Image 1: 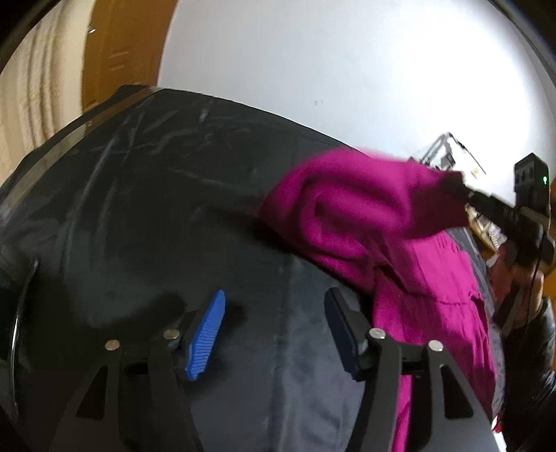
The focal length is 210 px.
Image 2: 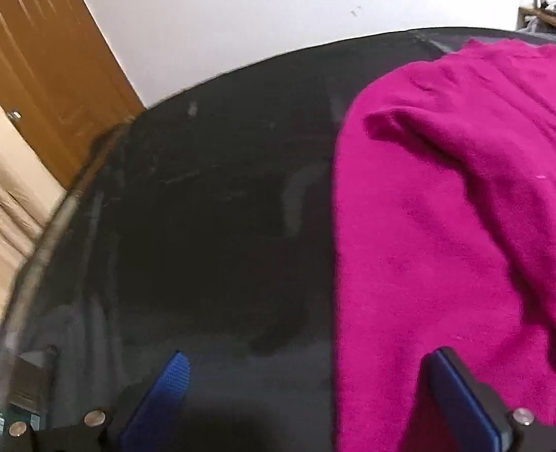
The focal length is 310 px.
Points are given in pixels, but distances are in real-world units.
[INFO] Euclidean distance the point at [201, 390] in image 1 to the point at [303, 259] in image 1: 0.145 m
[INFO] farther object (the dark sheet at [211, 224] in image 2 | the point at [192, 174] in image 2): the point at [192, 174] in image 2
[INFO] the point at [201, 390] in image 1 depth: 0.106 m
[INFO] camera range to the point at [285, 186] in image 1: 0.167 m
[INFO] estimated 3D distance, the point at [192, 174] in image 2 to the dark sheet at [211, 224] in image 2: 0.103 m
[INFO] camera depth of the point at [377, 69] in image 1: 0.998 m
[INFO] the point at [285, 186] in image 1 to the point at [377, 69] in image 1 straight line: 1.544 m
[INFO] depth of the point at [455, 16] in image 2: 1.103 m
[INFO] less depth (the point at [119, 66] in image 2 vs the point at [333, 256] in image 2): the point at [333, 256] in image 2
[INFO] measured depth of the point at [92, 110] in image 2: 1.140 m
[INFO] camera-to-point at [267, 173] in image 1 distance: 0.266 m
